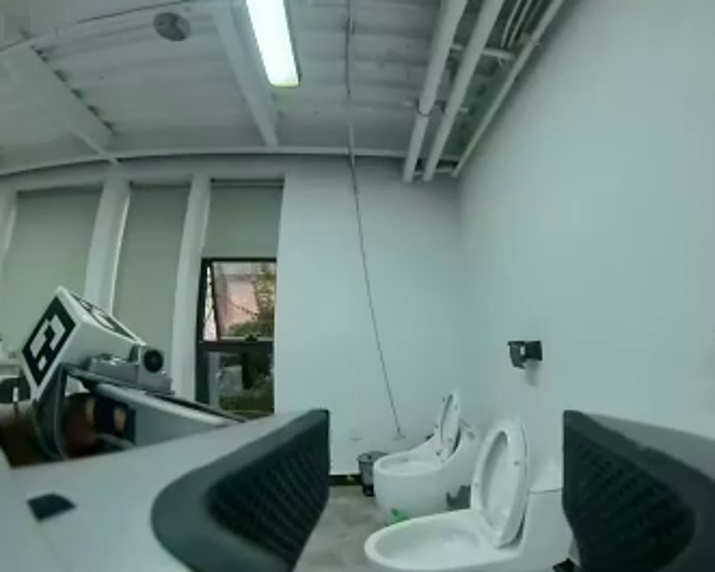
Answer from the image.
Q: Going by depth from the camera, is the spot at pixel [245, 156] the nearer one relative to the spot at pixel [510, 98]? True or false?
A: False.
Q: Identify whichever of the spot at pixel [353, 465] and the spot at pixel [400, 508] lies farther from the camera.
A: The spot at pixel [353, 465].
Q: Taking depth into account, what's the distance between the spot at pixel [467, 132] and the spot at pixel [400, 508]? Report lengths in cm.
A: About 261 centimetres.
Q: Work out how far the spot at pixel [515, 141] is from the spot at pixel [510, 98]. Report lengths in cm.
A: About 31 centimetres.
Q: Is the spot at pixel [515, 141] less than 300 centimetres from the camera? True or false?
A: True.
